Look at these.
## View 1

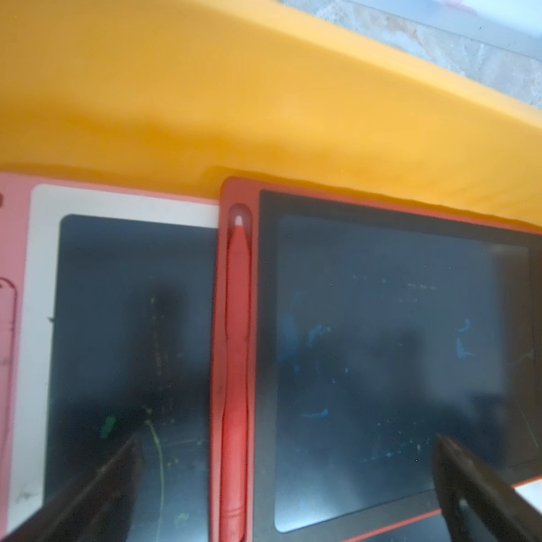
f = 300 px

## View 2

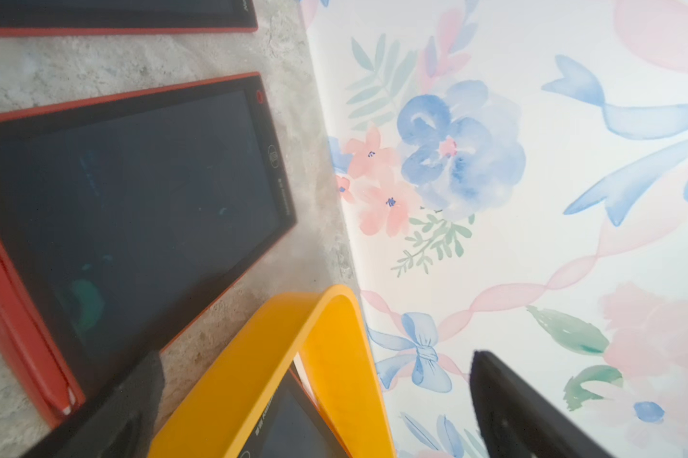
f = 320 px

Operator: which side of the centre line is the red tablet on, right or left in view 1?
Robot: right
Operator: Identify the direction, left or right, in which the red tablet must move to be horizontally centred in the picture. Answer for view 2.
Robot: right
